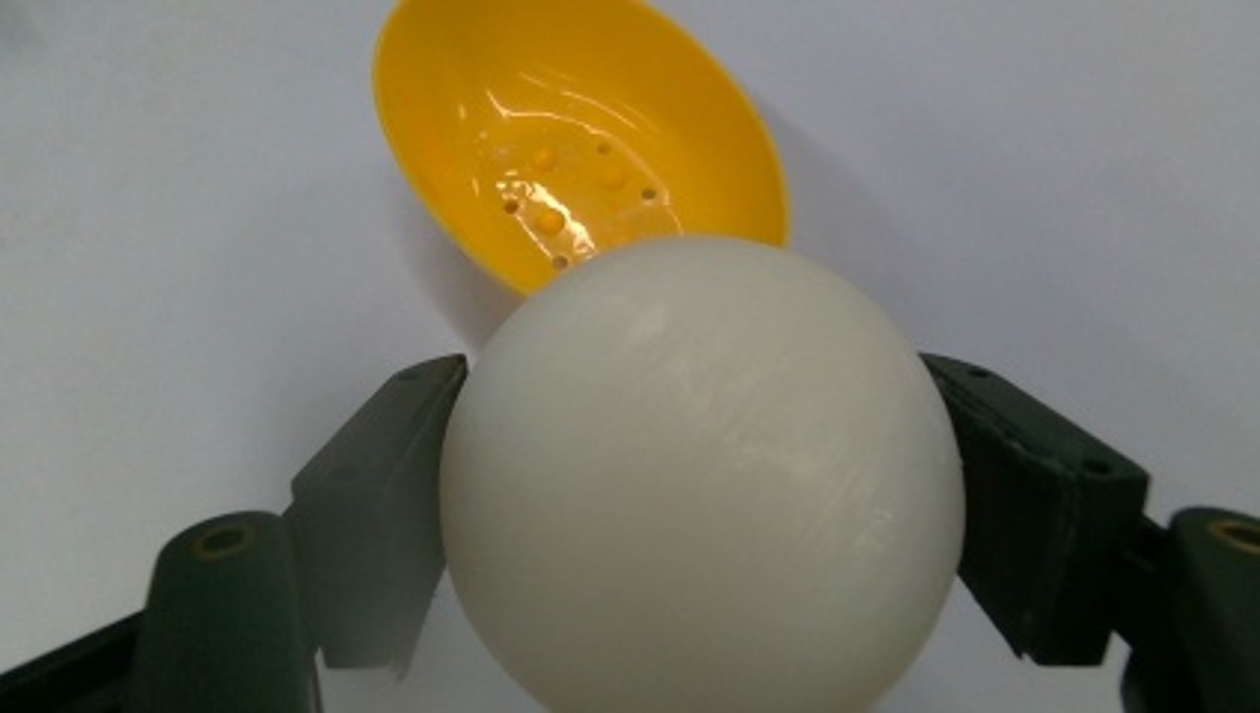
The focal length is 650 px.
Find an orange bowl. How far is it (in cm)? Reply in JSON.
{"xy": [575, 135], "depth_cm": 18.2}
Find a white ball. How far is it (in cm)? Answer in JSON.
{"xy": [699, 476], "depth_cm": 6.6}
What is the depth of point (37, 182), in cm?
23.4
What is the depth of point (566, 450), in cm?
6.9
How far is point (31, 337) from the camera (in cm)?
20.9
